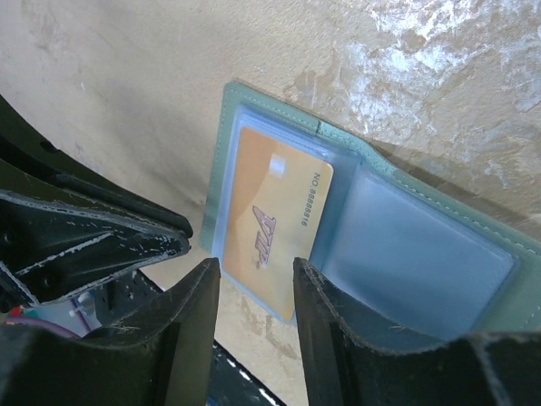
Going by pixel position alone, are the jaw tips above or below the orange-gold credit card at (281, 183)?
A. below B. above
A. below

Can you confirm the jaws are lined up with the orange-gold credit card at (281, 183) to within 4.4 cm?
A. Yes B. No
A. Yes

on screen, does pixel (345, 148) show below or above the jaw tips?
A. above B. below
A. above

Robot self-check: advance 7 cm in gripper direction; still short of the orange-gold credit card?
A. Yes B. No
B. No

